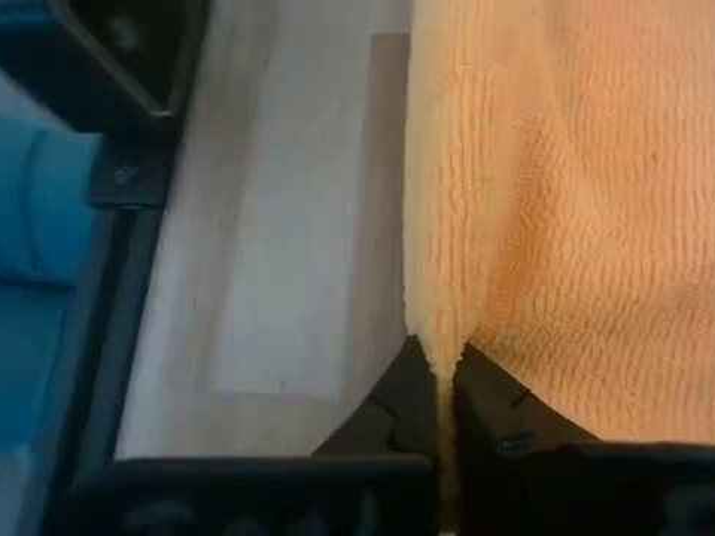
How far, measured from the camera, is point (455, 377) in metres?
0.082

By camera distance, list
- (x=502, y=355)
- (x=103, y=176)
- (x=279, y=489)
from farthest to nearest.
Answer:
(x=103, y=176), (x=502, y=355), (x=279, y=489)

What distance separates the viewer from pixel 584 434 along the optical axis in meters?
0.062

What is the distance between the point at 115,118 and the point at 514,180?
0.103 m

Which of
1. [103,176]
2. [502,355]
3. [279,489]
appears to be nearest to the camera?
[279,489]

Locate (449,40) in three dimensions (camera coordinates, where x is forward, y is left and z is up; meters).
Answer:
(0.116, -0.022, 0.055)

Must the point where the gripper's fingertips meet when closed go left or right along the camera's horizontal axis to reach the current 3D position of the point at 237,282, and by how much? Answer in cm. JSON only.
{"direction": "left", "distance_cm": 4.8}

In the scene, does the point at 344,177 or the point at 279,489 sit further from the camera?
the point at 344,177

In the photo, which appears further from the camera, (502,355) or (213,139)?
(213,139)

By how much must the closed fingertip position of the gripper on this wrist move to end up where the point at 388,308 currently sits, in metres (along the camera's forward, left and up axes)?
(0.019, 0.007, 0.008)

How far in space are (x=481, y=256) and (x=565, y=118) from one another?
56 mm

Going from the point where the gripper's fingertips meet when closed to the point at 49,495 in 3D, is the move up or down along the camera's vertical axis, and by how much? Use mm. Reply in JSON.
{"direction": "down", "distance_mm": 37}

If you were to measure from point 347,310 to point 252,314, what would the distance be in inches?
1.02

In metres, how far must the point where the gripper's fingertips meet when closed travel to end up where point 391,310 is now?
0.021

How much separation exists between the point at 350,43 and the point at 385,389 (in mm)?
121

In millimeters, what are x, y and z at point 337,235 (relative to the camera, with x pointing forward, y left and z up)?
(136, 5, 9)

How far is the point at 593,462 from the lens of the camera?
4.0cm

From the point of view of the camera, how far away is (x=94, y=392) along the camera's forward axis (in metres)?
0.131

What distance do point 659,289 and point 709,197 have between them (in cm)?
3.0

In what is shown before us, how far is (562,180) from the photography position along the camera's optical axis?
0.409ft

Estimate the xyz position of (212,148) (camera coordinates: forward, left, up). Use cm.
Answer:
(15.0, 4.4, 3.7)

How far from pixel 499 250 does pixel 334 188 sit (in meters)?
0.051

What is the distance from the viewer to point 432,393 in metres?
0.077

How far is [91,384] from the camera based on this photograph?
0.131 m

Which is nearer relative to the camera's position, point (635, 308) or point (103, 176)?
point (635, 308)

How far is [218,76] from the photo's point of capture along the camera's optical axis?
0.517 feet

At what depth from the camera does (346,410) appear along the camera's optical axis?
0.398 feet
